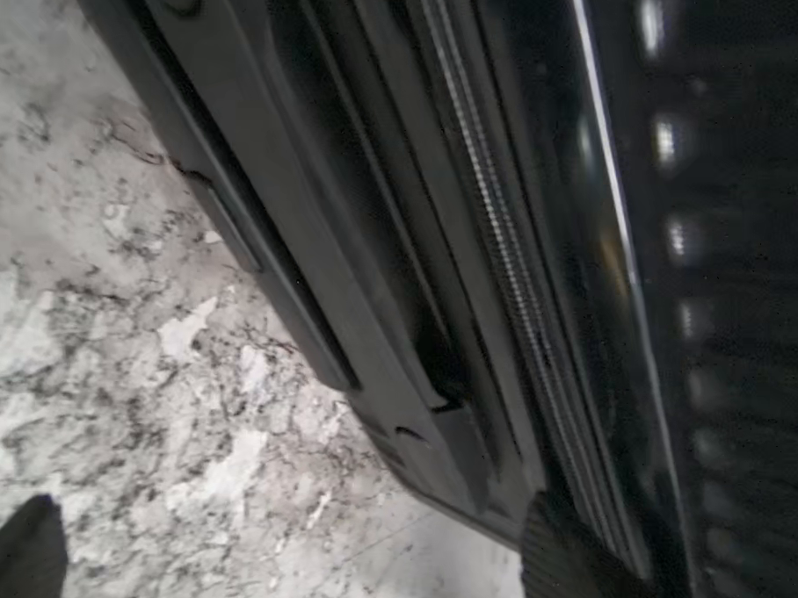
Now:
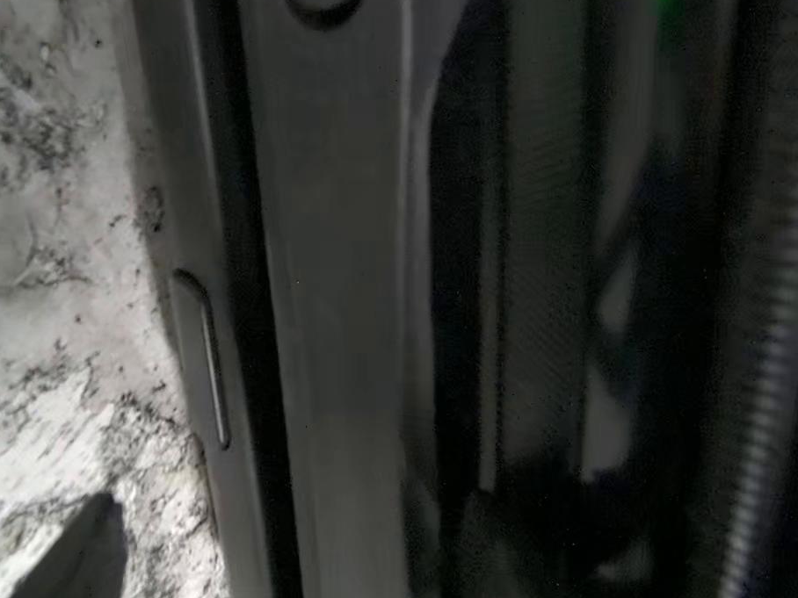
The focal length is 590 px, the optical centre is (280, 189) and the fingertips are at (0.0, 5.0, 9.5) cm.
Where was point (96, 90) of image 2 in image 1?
out of view
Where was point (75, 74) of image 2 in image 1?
out of view
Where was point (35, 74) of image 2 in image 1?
out of view
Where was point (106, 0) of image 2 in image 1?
out of view
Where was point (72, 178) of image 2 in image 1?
out of view
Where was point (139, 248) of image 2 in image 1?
[32, 158]
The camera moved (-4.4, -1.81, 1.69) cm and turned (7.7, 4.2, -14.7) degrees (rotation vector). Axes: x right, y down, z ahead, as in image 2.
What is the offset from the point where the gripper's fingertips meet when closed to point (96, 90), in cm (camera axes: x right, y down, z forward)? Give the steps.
Same point in image 1: out of view, so can't triangulate
Estimated depth ≈ 12.4 cm
Right of the camera = (x − centre x) × depth / focal length = (96 − 280) × 12.4 / 590 = -3.9 cm
Down from the camera = (y − centre y) × depth / focal length = (90 − 189) × 12.4 / 590 = -2.1 cm
Offset = (right, down, depth) − fingertips = (-3.9, -2.1, 12.4) − (0.0, 5.0, 9.5) = (-3.9, -7.1, 2.9) cm
Would the fingertips close on that exact spot? no
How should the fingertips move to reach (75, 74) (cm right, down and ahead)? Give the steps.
Same point in image 1: out of view, so can't triangulate
Estimated depth ≈ 12.0 cm
Right of the camera = (x − centre x) × depth / focal length = (75 − 280) × 12.0 / 590 = -4.2 cm
Down from the camera = (y − centre y) × depth / focal length = (74 − 189) × 12.0 / 590 = -2.3 cm
Offset = (right, down, depth) − fingertips = (-4.2, -2.3, 12.0) − (0.0, 5.0, 9.5) = (-4.2, -7.3, 2.5) cm
Would the fingertips close on that exact spot? no
